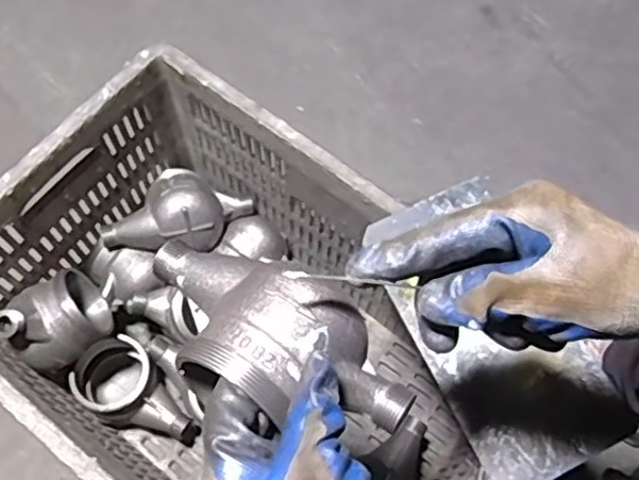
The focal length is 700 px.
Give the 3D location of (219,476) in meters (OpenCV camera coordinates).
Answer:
(-0.043, 0.103, 0.304)

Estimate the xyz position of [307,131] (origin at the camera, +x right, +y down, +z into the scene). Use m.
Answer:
(-0.015, -0.145, 0.927)

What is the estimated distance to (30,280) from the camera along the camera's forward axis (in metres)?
0.695

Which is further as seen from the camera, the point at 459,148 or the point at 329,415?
the point at 459,148

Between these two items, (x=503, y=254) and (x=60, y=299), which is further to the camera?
(x=60, y=299)

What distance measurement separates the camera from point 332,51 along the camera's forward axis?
0.986 meters

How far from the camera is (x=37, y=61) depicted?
95.1 cm

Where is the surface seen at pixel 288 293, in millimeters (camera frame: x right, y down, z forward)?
(-15, 27, 350)

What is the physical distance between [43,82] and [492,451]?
0.755 metres

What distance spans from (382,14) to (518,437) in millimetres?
680

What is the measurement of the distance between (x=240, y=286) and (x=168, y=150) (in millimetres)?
439

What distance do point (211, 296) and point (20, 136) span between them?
0.642m

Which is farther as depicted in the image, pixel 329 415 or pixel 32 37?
pixel 32 37

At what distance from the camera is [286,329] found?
341 millimetres

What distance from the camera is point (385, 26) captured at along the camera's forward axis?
996 mm

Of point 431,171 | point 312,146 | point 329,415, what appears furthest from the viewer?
point 431,171

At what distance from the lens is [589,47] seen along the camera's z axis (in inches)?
38.44

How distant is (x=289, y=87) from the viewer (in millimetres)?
957

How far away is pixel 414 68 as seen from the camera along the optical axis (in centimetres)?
97.3

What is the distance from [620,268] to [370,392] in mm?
135

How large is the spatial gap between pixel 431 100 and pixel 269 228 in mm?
324

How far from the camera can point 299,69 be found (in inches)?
38.28

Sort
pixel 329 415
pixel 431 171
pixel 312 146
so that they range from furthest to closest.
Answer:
pixel 431 171 > pixel 312 146 > pixel 329 415
